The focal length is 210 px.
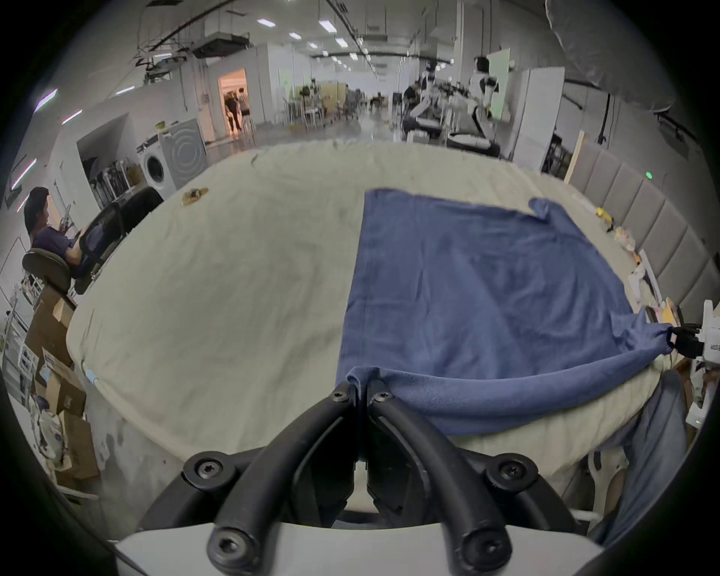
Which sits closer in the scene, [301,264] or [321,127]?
[301,264]

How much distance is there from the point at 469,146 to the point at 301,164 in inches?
102.42

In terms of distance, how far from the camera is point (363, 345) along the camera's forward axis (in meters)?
0.21

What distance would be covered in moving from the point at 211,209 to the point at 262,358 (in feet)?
1.47

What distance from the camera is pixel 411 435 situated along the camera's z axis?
0.199 feet

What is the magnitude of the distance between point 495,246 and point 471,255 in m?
0.07

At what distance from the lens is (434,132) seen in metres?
2.95

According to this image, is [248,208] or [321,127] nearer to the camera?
[248,208]

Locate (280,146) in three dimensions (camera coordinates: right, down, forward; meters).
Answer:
(-0.380, -0.679, 0.825)

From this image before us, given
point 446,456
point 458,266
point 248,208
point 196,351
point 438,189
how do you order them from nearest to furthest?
1. point 446,456
2. point 196,351
3. point 458,266
4. point 248,208
5. point 438,189

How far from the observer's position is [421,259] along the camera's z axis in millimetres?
291

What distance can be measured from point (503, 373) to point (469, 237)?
234mm

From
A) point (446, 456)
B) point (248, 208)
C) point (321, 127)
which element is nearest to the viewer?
point (446, 456)

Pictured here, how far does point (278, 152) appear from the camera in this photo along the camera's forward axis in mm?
734

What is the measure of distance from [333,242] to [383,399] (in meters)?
0.27

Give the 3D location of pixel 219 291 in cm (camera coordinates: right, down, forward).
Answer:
(-19.6, 0.3, 25.7)

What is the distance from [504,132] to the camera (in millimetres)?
2492

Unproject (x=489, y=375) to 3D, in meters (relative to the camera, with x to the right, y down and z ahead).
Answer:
(0.131, 0.088, 0.180)

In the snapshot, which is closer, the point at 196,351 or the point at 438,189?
the point at 196,351

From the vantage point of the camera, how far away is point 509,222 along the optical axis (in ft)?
1.24

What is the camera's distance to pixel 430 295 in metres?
0.25

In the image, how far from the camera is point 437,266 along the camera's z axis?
0.28 m

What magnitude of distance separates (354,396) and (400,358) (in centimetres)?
11.6
